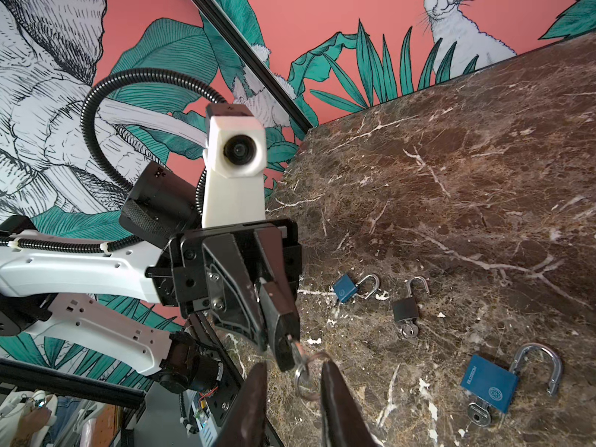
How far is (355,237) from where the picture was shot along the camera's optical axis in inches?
19.22

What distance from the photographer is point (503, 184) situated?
353 mm

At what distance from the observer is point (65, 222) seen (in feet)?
1.996

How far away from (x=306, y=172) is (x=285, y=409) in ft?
1.882

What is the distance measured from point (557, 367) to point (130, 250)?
452 millimetres

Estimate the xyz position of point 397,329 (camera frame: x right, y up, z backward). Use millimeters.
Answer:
(135, -136, -343)

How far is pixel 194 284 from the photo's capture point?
18.2 centimetres

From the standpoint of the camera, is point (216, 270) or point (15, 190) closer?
point (216, 270)

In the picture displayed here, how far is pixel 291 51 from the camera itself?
751 mm

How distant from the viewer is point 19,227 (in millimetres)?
304

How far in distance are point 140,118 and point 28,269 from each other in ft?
1.754

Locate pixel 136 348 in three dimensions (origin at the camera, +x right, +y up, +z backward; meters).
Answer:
(-0.273, -0.197, -0.406)

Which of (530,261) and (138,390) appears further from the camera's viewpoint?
(138,390)

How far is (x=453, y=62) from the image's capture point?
553 millimetres

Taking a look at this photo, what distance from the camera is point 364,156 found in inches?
24.22

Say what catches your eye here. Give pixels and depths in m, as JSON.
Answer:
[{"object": "key", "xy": [295, 349], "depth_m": 0.115}]

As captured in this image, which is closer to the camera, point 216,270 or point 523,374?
point 216,270

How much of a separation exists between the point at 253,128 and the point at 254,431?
14.2cm
